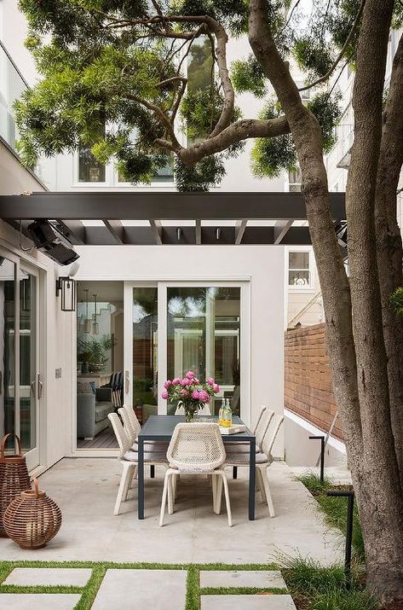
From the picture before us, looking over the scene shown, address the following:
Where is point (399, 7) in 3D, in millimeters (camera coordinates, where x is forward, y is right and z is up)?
(5328, 1511, 2273)

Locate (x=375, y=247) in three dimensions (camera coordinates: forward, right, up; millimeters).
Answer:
(3721, 928, 305)

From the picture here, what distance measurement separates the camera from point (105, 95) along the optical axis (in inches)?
186

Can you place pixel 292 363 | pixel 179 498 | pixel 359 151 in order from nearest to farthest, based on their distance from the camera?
1. pixel 359 151
2. pixel 179 498
3. pixel 292 363

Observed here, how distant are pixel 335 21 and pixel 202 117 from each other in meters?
1.36

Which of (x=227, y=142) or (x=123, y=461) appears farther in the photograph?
(x=123, y=461)

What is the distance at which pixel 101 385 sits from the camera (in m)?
9.90

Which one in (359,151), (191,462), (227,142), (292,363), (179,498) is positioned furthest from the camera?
(292,363)

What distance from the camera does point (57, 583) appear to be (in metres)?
4.07

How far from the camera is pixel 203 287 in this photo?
29.3 ft

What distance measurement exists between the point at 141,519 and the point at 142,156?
3120 millimetres

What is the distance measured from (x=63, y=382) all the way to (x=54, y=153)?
13.5ft

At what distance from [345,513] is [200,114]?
11.8 ft

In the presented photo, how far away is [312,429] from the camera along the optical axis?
10.6m

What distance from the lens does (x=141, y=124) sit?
5691mm

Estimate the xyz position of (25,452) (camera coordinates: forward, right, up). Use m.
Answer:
(7.17, -1.81, -1.52)

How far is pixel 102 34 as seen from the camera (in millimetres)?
5477

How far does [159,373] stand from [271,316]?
160 centimetres

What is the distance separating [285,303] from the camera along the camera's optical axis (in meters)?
17.7

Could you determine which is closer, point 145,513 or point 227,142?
point 227,142

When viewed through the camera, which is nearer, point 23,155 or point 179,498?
point 23,155

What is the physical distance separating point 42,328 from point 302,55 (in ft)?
13.4

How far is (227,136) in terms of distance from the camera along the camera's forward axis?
4.56m
